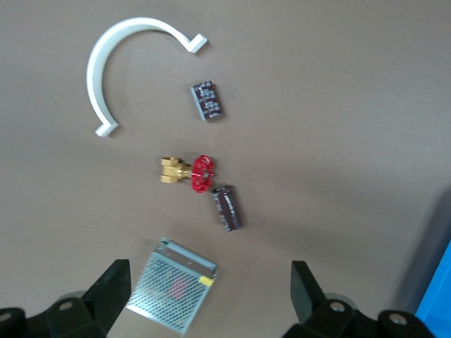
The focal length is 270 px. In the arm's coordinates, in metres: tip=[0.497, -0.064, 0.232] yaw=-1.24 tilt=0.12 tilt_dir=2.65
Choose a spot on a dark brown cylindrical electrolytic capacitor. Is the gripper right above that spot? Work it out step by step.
Dark brown cylindrical electrolytic capacitor: at (223, 193)
Going straight down, the gripper lands at: (235, 185)
Error right in the image ≈ -0.016 m
Error up in the image ≈ -0.006 m
Image right, in the arm's axes = (cos(yaw), sin(yaw)) = (cos(-1.24), sin(-1.24)) = (0.325, -0.946)
Image up, in the arm's axes = (-sin(yaw), cos(yaw)) = (0.946, 0.325)
Move = error right × image right + error up × image up = -0.016 × (0.325, -0.946) + (-0.006) × (0.946, 0.325) = (-0.011, 0.013) m
New position = tip + move = (0.497, -0.064) + (-0.011, 0.013) = (0.486, -0.051) m
Length of the move = √((-0.011)² + 0.013²) = 0.017 m
Lined up (within 0.02 m)? 0.017 < 0.02, so yes
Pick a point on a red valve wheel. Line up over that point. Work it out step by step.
Red valve wheel: at (202, 172)
Going straight down, the gripper lands at: (235, 185)
Error right in the image ≈ -0.040 m
Error up in the image ≈ 0.028 m
Image right, in the arm's axes = (cos(yaw), sin(yaw)) = (cos(-1.24), sin(-1.24)) = (0.325, -0.946)
Image up, in the arm's axes = (-sin(yaw), cos(yaw)) = (0.946, 0.325)
Move = error right × image right + error up × image up = -0.040 × (0.325, -0.946) + 0.028 × (0.946, 0.325) = (0.013, 0.047) m
New position = tip + move = (0.497, -0.064) + (0.013, 0.047) = (0.510, -0.017) m
Length of the move = √(0.013² + 0.047²) = 0.049 m
Lined up already (within 0.02 m)? 0.049 ≥ 0.02, so no
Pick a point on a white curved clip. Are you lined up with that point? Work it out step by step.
White curved clip: at (127, 27)
Going straight down, the gripper lands at: (235, 185)
Error right in the image ≈ -0.137 m
Error up in the image ≈ 0.219 m
Image right, in the arm's axes = (cos(yaw), sin(yaw)) = (cos(-1.24), sin(-1.24)) = (0.325, -0.946)
Image up, in the arm's axes = (-sin(yaw), cos(yaw)) = (0.946, 0.325)
Move = error right × image right + error up × image up = -0.137 × (0.325, -0.946) + 0.219 × (0.946, 0.325) = (0.163, 0.201) m
New position = tip + move = (0.497, -0.064) + (0.163, 0.201) = (0.660, 0.137) m
Length of the move = √(0.163² + 0.201²) = 0.259 m
Lined up (within 0.02 m)? 0.259 ≥ 0.02, so no
